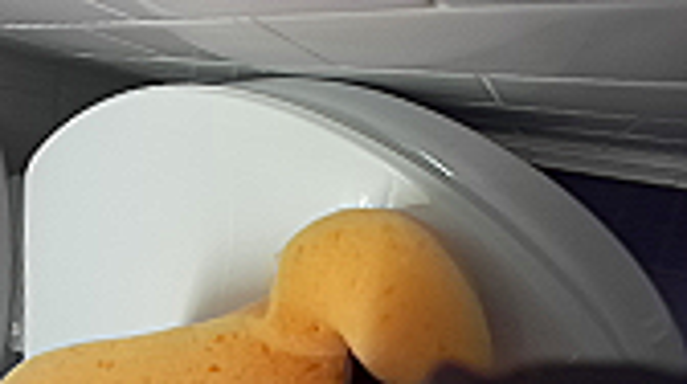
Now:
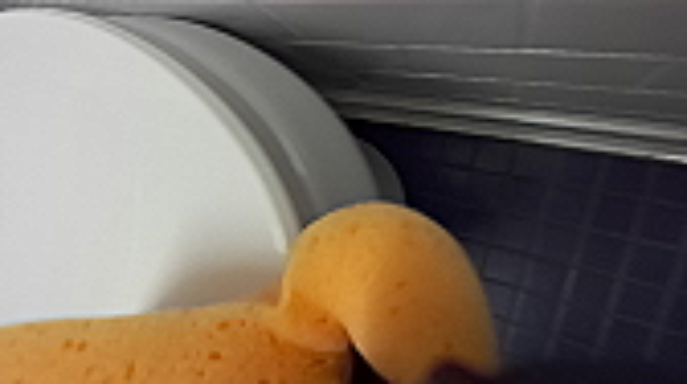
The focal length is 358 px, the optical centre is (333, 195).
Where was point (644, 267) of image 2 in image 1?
out of view
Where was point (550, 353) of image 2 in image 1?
out of view
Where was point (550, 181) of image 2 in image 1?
out of view
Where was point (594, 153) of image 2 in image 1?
out of view
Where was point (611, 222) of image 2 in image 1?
out of view
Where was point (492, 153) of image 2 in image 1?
[656, 206]
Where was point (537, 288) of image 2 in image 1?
out of view
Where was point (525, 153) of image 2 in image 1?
out of view
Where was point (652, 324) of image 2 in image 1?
out of view
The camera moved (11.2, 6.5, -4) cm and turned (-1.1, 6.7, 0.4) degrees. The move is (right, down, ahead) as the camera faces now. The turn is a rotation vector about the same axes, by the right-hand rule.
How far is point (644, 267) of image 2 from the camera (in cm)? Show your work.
Match in image 1: out of view, so can't triangulate
Depth: about 45.3 cm
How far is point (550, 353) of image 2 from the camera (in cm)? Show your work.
Match in image 1: out of view, so can't triangulate
Depth: about 50.1 cm
